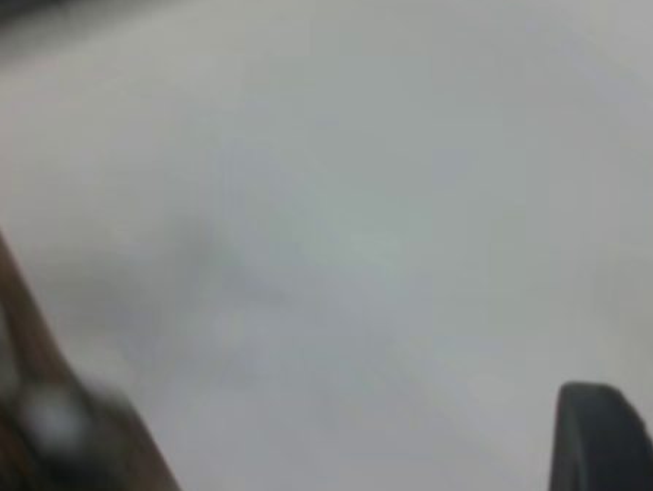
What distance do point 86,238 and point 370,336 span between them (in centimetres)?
23.2

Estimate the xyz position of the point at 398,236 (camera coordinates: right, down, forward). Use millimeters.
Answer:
(51, -7, 630)

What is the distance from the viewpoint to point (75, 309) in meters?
0.621

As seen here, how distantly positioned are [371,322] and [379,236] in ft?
0.240

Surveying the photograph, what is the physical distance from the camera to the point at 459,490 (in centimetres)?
51.1

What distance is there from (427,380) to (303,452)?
0.292 ft

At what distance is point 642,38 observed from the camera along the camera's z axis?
72.0cm

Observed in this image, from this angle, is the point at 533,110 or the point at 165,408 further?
the point at 533,110

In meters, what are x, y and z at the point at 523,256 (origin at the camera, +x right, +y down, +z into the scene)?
(0.134, 0.007, 0.606)

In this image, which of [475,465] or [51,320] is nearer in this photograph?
[475,465]

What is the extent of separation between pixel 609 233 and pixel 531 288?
7.2 cm

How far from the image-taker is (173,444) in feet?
1.793

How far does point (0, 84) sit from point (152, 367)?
1.167 ft

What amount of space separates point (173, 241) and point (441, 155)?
21.1cm

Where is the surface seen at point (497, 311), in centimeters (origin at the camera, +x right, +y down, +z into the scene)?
(11.2, 4.3, 58.1)

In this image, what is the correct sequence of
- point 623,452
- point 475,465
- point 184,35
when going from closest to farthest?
point 623,452
point 475,465
point 184,35

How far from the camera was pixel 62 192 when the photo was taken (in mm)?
699

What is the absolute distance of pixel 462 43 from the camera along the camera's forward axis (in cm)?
74.5

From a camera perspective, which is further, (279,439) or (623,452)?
(279,439)

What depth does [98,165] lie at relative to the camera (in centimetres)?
71.4

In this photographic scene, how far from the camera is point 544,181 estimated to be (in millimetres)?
642

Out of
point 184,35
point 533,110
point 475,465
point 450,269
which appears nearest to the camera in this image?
point 475,465

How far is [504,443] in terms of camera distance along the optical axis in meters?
0.525
